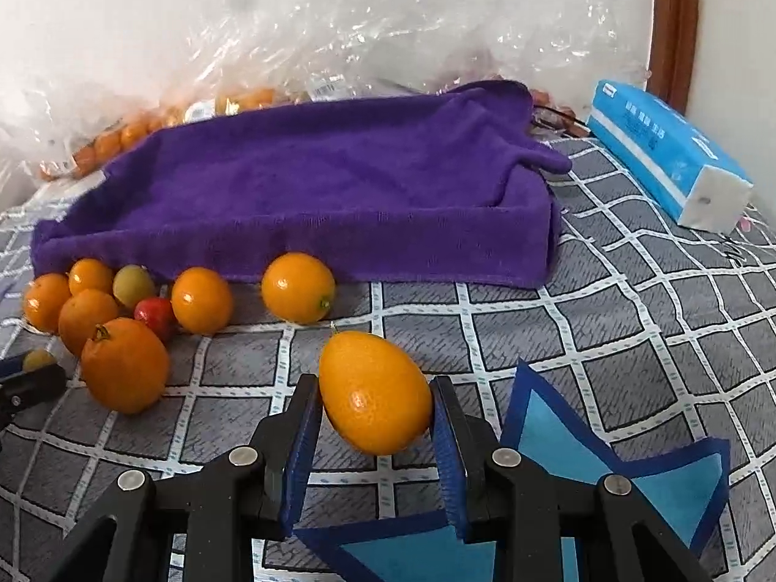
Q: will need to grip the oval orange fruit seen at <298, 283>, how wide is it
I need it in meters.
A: 0.03 meters
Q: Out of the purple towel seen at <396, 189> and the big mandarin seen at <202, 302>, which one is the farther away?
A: the purple towel
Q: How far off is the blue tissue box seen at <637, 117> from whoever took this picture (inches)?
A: 9 inches
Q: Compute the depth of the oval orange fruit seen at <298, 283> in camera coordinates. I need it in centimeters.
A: 16 centimeters
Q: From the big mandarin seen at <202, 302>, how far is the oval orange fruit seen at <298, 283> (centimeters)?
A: 5 centimeters
